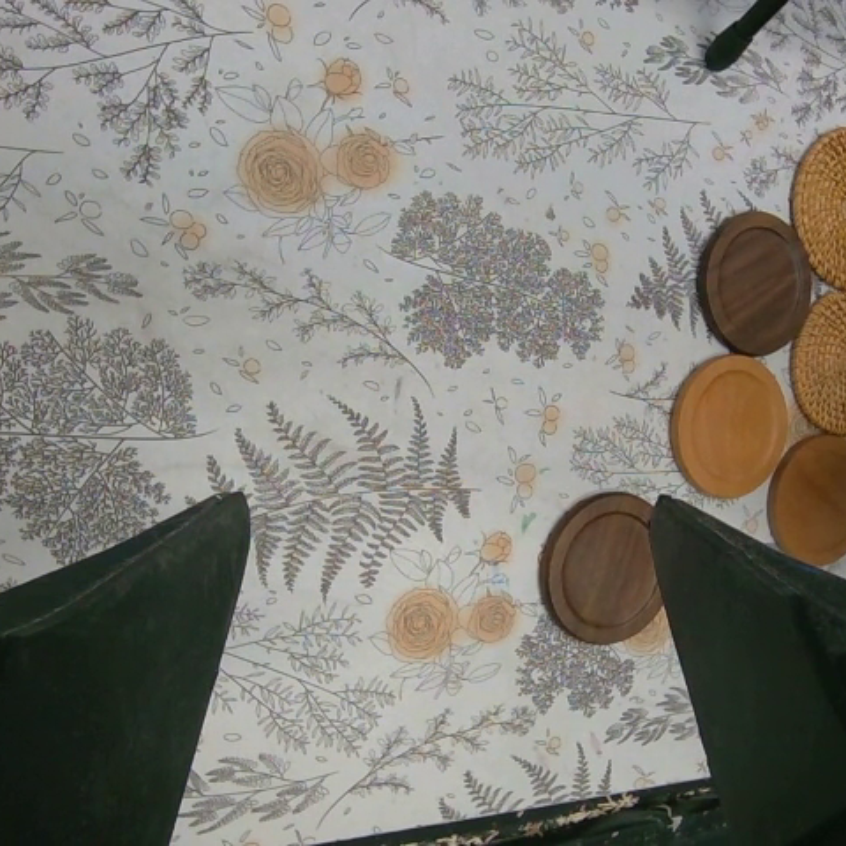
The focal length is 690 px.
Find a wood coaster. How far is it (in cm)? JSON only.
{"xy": [758, 272], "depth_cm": 43.1}
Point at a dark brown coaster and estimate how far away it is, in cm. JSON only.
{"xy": [605, 598], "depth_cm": 40.4}
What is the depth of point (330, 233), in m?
0.335
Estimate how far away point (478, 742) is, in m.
0.384
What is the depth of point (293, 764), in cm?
34.5
